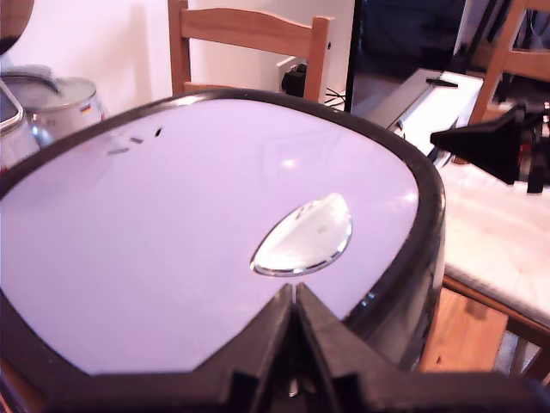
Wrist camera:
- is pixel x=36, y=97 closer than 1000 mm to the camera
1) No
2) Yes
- 2
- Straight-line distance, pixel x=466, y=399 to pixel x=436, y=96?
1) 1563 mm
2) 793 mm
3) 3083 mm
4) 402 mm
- 1
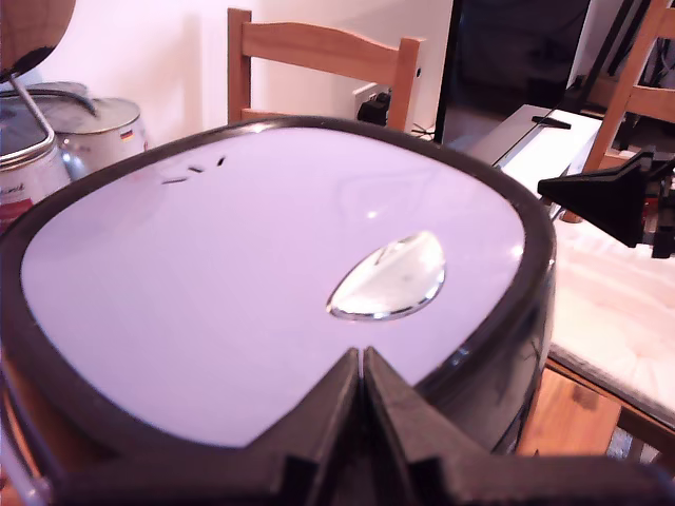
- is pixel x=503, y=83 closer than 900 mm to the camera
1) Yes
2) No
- 2
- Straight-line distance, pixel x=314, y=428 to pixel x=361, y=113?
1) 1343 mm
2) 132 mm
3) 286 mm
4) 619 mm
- 1
